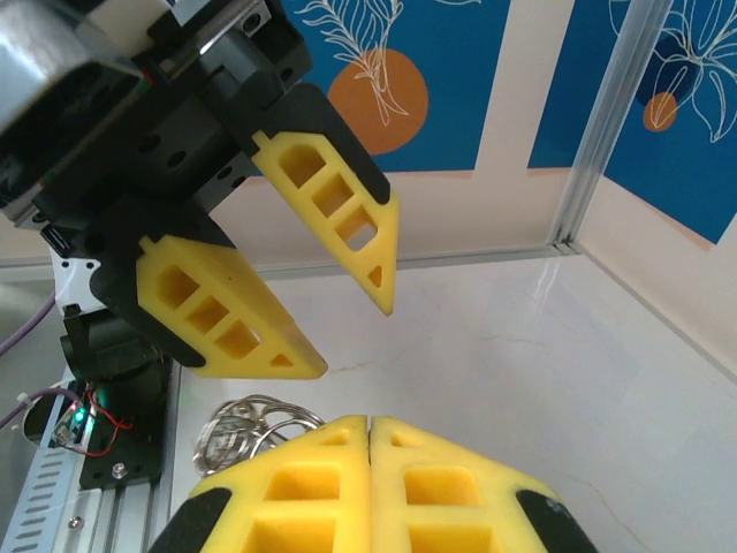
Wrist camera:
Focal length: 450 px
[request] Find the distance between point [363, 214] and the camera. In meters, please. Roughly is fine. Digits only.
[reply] 0.13
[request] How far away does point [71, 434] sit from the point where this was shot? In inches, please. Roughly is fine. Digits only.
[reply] 18
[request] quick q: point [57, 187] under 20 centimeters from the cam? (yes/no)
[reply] yes
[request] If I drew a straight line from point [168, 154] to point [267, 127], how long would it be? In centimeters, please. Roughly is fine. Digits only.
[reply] 3
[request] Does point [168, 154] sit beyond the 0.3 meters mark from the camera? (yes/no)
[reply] no
